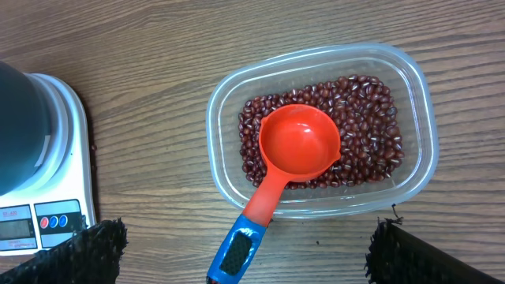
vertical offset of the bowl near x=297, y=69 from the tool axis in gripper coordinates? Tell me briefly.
Move 1.5 in up.

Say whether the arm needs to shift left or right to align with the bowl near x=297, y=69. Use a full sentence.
To center on the bowl near x=297, y=69, the arm must translate right.

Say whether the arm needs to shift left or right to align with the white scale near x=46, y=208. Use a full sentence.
To center on the white scale near x=46, y=208, the arm must translate left.

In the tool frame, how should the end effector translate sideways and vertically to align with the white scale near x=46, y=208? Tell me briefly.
The gripper should go 9.7 in left and 5.0 in down.

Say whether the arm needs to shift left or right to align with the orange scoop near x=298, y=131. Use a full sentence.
To center on the orange scoop near x=298, y=131, the arm must translate right.

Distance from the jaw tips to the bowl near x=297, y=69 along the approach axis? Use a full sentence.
The forward distance from the fingertips along the tool axis to the bowl near x=297, y=69 is 5.2 in.

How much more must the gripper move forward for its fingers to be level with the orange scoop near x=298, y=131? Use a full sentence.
To be level with the orange scoop near x=298, y=131, the gripper must still advance 5.1 in.

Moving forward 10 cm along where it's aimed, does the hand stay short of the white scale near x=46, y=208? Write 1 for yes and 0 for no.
1

